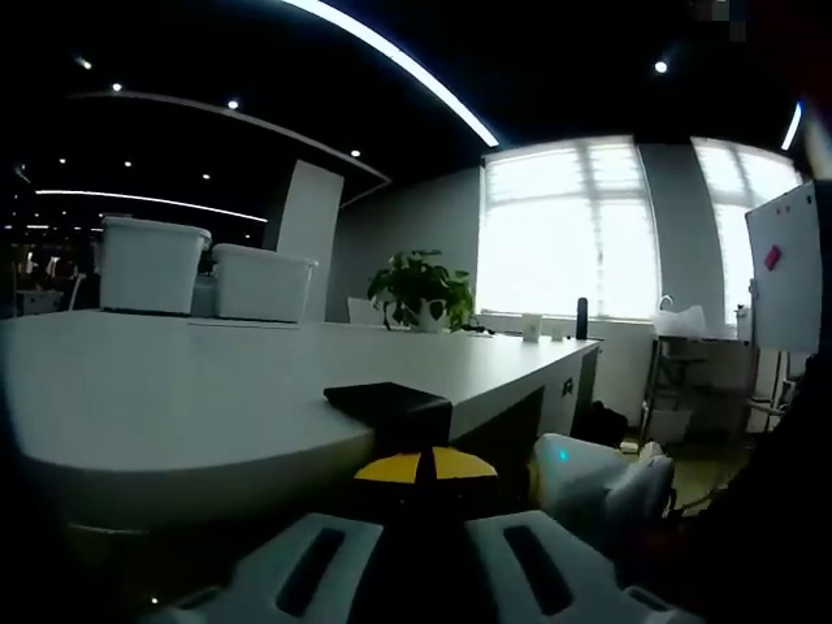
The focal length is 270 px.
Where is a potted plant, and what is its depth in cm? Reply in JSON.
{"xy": [429, 298], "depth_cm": 100.3}
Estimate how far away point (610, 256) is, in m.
1.858
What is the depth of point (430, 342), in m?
0.573
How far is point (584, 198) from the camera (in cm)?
200.9
